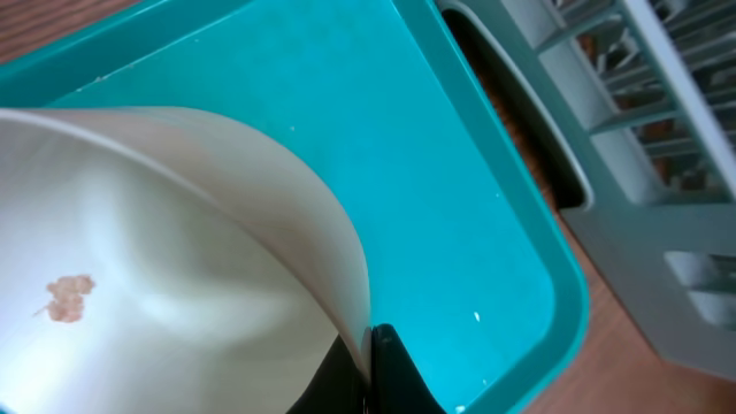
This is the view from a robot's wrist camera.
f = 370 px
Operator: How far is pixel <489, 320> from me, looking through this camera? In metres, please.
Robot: ~0.241 m
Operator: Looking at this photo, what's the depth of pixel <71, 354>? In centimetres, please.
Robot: ~10.7 cm
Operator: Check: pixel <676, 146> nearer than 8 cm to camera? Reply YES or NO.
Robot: NO
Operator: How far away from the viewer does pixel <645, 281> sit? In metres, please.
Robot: ~0.237 m
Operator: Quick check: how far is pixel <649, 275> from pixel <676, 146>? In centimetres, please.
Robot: ~9.8 cm
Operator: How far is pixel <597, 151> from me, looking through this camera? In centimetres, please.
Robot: ~20.3 cm
